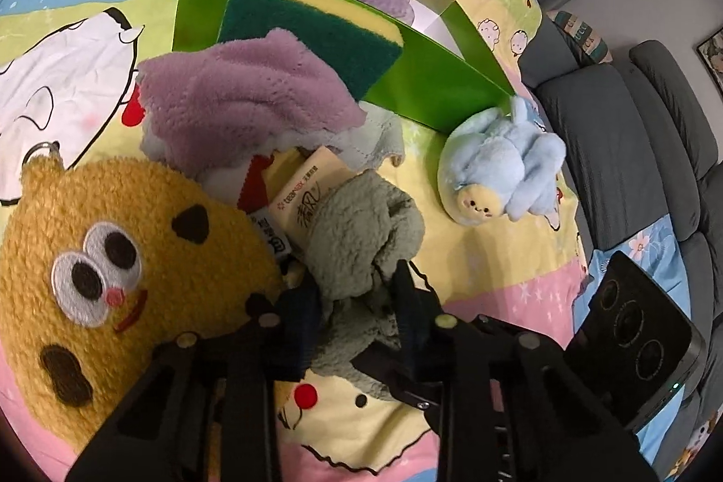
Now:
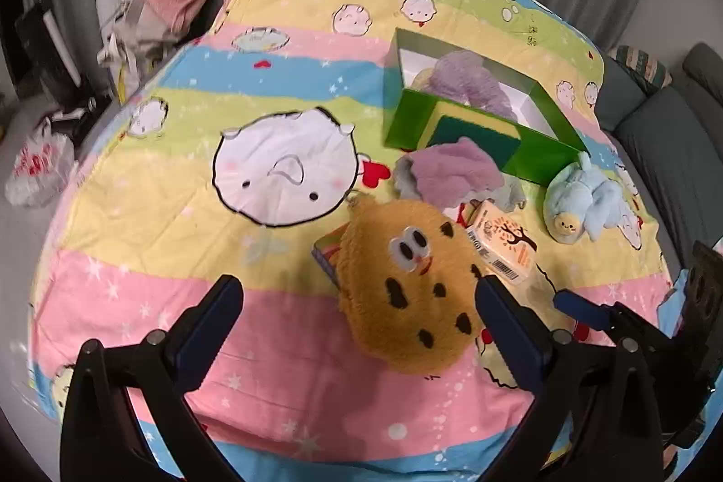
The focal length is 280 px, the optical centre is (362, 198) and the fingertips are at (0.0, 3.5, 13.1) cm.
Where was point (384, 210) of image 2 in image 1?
[60, 186]
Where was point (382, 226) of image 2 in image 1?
[44, 225]
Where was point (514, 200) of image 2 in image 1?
[383, 150]
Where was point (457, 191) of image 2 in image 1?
[244, 132]
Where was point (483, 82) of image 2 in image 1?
out of view
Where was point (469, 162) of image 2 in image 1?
[277, 75]
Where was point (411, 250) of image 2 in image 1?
[99, 278]
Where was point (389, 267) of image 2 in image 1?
[50, 321]
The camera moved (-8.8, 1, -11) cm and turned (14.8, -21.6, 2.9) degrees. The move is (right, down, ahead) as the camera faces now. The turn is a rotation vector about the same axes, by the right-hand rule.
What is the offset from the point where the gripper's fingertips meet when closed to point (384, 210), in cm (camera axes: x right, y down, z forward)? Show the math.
Match in image 1: (60, 186)
Lens distortion: too large to triangulate
Estimated depth ≈ 18.7 cm
Right of the camera = (x − centre x) × depth ÷ focal length = (384 − 362) × 18.7 ÷ 280 = 1.5 cm
Down from the camera = (y − centre y) × depth ÷ focal length = (210 − 198) × 18.7 ÷ 280 = 0.8 cm
From the fingertips = (right, down, depth) − fingertips = (1.5, 0.8, 18.7) − (0.0, 3.5, 13.1) = (1.5, -2.7, 5.6) cm
Between the fingers? no
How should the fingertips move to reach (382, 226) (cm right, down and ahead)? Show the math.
Match in image 1: (44, 225)
Lens distortion: too large to triangulate
Estimated depth ≈ 17.8 cm
Right of the camera = (x − centre x) × depth ÷ focal length = (382 − 362) × 17.8 ÷ 280 = 1.3 cm
Down from the camera = (y − centre y) × depth ÷ focal length = (226 − 198) × 17.8 ÷ 280 = 1.8 cm
From the fingertips = (right, down, depth) − fingertips = (1.3, 1.8, 17.8) − (0.0, 3.5, 13.1) = (1.3, -1.7, 4.7) cm
Between the fingers? no
